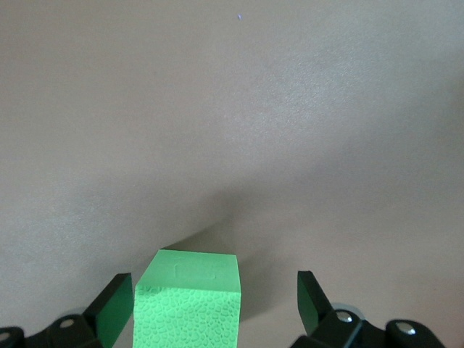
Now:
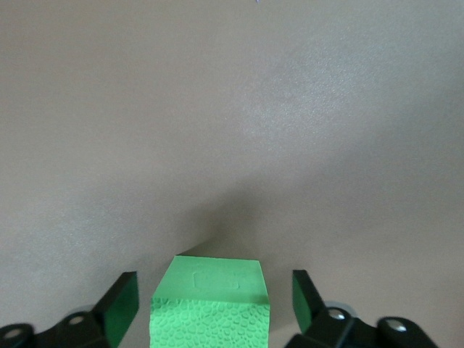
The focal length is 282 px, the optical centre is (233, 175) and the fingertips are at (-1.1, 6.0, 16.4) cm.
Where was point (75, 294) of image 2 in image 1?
[64, 284]
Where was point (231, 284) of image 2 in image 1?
[208, 275]
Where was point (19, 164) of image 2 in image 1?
[13, 161]
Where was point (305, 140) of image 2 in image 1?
[281, 146]
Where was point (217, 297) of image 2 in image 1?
[195, 286]
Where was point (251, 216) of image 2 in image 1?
[230, 214]
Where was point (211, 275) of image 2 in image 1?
[191, 267]
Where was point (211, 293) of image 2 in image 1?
[189, 282]
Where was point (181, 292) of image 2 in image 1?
[163, 281]
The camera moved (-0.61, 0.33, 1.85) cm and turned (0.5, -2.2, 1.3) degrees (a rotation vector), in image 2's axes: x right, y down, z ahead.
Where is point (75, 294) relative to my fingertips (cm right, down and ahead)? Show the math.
Match in image 1: (64, 284)
Lens distortion: small
With the camera's turn undone = (64, 284) rotated by (-0.5, 2.2, -1.3) degrees = (80, 288)
Disparity in y = 288 - 294 = -6 px, too small to triangulate
Estimated depth ≈ 19.9 cm
Right of the camera ≈ -11.4 cm
Down from the camera ≈ 8.6 cm
Offset = (right, down, depth) - fingertips = (-11.4, 8.6, 19.9) - (-1.1, 6.0, 16.4) = (-10.3, 2.6, 3.5) cm
If I closed now, would that point be between the fingertips? no
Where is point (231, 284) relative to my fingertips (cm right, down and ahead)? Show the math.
Match in image 1: (208, 275)
Lens distortion: small
With the camera's turn undone = (208, 275) rotated by (-0.5, 2.2, -1.3) degrees = (221, 278)
Disparity in x = 221 - 231 = -10 px
Pixels from centre = 221 - 233 = -12 px
Depth = (focal length · move right - pixels from centre · move ahead) / disparity = (282 · (-0.61) - (-12) · 1.85) / (-10) = (-172.02 - (-22.2)) / (-10) = -149.82 / (-10) = 15.0 cm
Right of the camera = (x - centre x) · depth / focal length = (231 - 233) · 15.0 / 282 = -0.1 cm
Down from the camera = (y - centre y) · depth / focal length = (284 - 175) · 15.0 / 282 = 5.8 cm
Offset = (right, down, depth) - fingertips = (-0.1, 5.8, 15.0) - (-1.1, 6.0, 16.4) = (1.0, -0.2, -1.4) cm
If I closed now, would that point be between the fingertips? yes
